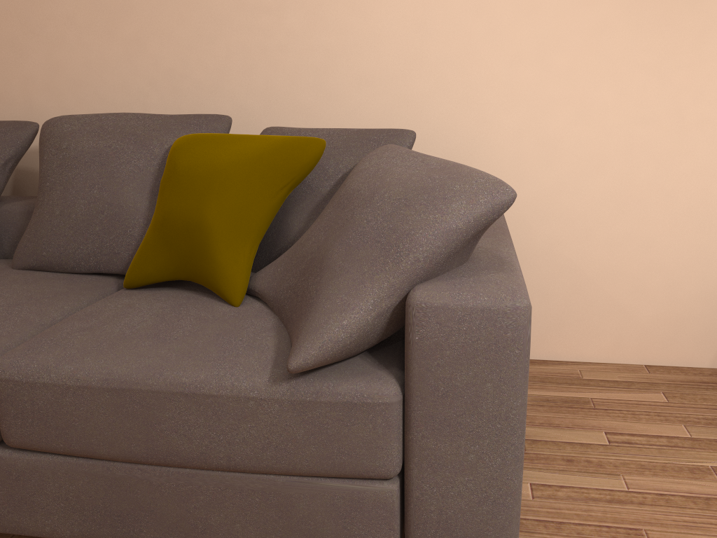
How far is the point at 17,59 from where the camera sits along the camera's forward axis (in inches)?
111

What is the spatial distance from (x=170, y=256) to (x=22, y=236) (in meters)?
1.00

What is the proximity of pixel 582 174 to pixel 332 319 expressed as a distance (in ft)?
5.35

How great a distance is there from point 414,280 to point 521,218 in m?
1.43

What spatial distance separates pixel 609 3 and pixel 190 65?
1718 mm

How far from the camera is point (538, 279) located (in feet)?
8.82

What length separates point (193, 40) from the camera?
8.72 ft

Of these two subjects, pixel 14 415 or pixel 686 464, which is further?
pixel 686 464

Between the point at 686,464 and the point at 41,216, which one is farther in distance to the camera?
the point at 41,216

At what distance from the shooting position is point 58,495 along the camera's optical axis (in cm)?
158

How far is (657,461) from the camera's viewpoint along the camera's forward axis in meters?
2.00

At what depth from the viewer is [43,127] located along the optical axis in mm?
2390

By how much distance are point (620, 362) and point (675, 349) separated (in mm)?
231

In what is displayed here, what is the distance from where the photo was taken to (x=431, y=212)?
1349 millimetres

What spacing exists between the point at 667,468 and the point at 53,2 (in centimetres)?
302

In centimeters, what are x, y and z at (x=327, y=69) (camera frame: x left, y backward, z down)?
(13, -260, -83)

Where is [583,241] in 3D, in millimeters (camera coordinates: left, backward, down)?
(-948, -2614, -116)

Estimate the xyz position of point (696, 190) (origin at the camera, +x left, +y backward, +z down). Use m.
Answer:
(-1.35, -2.49, -0.32)

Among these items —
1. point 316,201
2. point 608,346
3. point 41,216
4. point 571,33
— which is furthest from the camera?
point 608,346

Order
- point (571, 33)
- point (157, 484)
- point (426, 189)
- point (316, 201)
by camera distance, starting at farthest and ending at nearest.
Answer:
1. point (571, 33)
2. point (316, 201)
3. point (157, 484)
4. point (426, 189)

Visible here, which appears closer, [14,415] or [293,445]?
[293,445]

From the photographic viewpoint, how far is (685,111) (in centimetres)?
242

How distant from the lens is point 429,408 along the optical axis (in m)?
1.34
